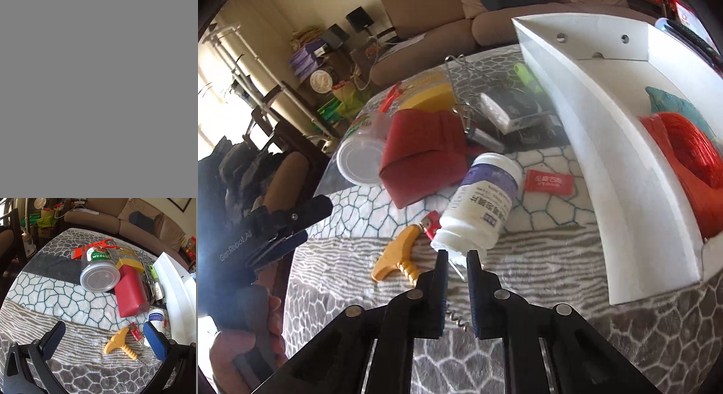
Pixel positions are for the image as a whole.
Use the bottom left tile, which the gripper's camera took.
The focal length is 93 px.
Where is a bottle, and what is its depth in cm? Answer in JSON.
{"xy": [156, 317], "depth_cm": 19.4}
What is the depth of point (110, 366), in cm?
14.6
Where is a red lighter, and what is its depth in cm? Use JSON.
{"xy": [135, 332], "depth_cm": 19.1}
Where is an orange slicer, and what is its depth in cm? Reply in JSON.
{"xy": [78, 252], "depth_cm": 26.8}
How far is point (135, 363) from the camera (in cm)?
16.0
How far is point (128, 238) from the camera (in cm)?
81.1
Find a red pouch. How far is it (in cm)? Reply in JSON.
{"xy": [130, 291], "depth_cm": 18.5}
